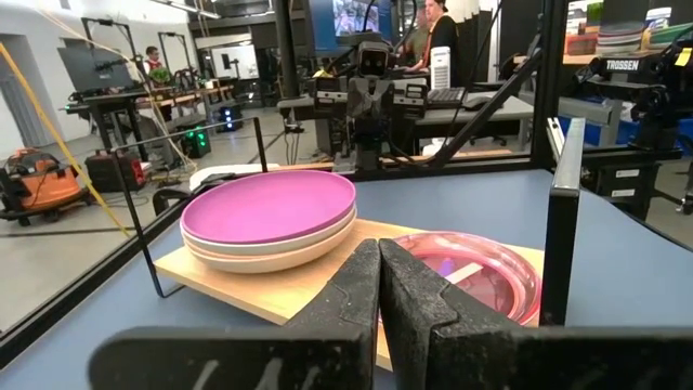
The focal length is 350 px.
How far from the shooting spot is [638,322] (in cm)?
31.0

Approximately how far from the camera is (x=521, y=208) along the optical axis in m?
0.558

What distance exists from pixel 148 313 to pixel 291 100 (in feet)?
2.864

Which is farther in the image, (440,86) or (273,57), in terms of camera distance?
(273,57)

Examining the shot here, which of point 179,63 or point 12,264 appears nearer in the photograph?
point 12,264

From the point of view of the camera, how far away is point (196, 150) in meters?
4.785

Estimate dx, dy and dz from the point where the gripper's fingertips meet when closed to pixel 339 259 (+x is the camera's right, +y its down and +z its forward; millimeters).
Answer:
(-21, 46, 265)

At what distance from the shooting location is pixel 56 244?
269.0 cm

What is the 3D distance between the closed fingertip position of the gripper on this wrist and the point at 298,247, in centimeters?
23.6

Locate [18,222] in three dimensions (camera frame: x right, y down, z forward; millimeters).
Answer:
(-3037, 222, 3184)

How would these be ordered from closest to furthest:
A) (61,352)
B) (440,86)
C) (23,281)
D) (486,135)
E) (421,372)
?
(421,372)
(61,352)
(486,135)
(23,281)
(440,86)

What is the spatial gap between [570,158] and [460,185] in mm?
491

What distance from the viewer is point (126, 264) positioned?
1.653ft

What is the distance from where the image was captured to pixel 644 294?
1.120ft

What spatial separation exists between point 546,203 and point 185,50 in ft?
16.508

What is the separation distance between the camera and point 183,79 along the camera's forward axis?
14.847 feet

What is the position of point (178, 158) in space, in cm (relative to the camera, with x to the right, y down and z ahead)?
(-225.3, -52.2, 458.2)

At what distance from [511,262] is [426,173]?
45.1 cm

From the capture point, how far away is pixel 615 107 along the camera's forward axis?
2.015 m

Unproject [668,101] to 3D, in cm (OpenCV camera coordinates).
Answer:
(63.5, -19.3, 69.0)

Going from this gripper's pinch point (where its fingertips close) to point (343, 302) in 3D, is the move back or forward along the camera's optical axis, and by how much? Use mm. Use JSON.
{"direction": "back", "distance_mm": 43}

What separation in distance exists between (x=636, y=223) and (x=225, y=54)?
504.5 cm

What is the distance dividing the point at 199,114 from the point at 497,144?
483.6cm

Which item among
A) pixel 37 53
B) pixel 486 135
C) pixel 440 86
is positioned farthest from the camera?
pixel 37 53

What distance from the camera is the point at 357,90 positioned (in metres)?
0.542

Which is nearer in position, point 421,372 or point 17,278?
point 421,372

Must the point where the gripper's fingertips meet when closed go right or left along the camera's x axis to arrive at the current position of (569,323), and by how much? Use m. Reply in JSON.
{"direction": "right", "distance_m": 0.191}
